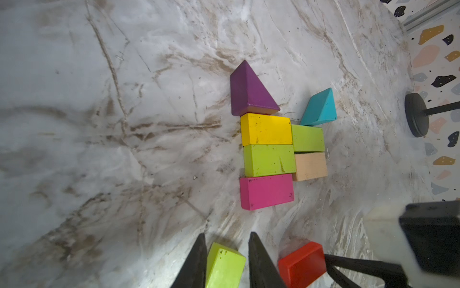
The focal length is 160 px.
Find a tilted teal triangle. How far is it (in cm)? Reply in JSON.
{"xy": [320, 108], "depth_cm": 20.2}
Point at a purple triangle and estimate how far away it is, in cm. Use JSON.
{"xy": [248, 91], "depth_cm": 14.5}
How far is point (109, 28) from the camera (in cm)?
12.5
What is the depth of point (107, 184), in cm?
11.3
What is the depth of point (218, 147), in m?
0.157
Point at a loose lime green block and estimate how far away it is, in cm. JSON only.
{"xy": [224, 268], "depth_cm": 13.1}
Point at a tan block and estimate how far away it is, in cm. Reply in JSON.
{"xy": [310, 166], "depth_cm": 19.6}
